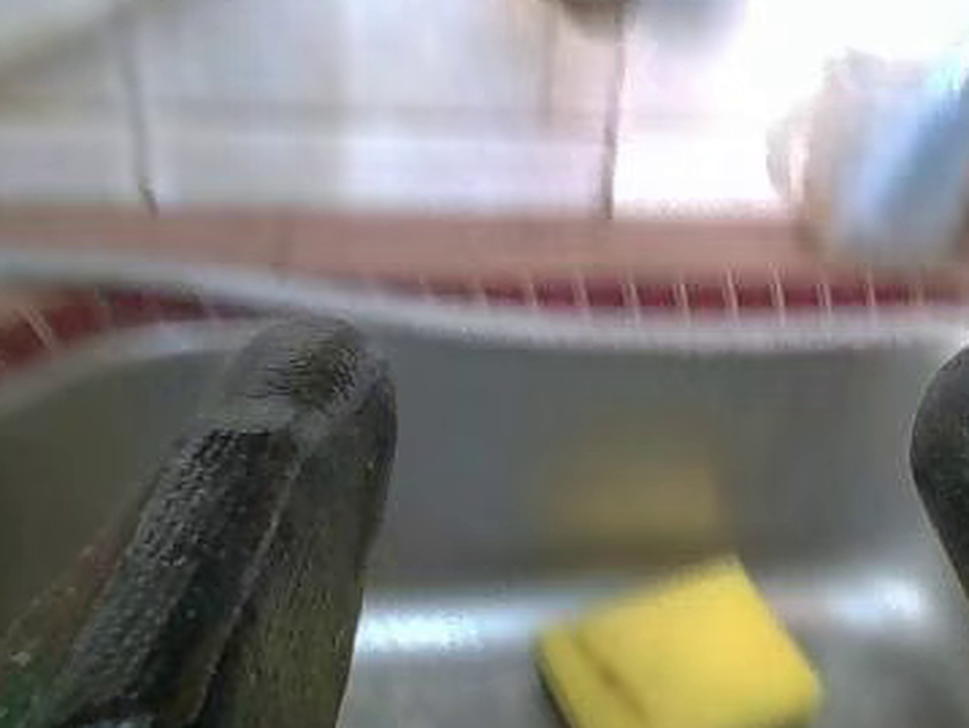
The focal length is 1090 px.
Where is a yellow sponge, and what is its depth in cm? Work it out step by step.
Location: (680, 675)
Edges: (561, 721), (792, 635)
Size in pixels = √((792 - 561)² + (721 - 635)²) = 246 px
True size ≈ 10.0 cm
Depth = focal length · true size / size in pixels = 1090 · 10.0 / 246 = 44.3 cm
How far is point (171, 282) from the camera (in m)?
0.38
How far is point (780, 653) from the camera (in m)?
0.43
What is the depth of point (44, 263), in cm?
37.4
